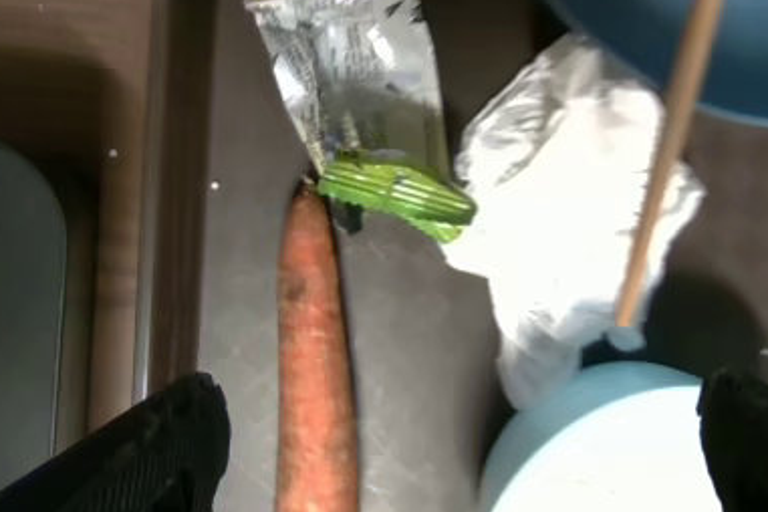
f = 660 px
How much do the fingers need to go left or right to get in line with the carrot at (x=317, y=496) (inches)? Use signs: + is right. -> -1.7
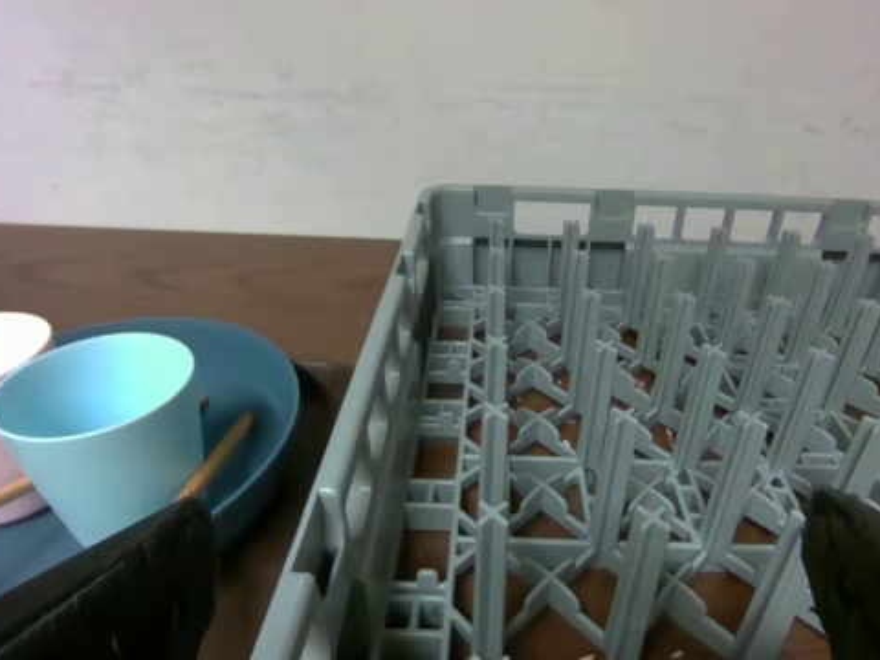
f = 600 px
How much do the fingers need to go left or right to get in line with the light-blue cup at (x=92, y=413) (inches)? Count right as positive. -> -7.6
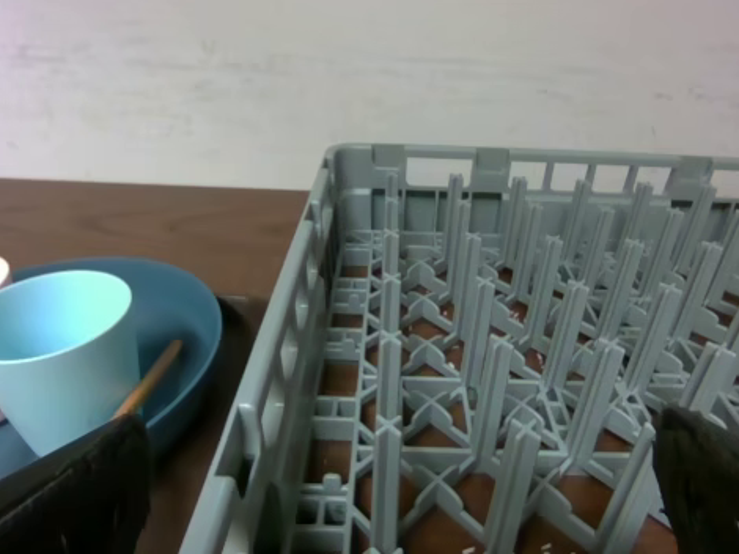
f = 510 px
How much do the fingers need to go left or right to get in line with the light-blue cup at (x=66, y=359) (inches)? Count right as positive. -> -5.8
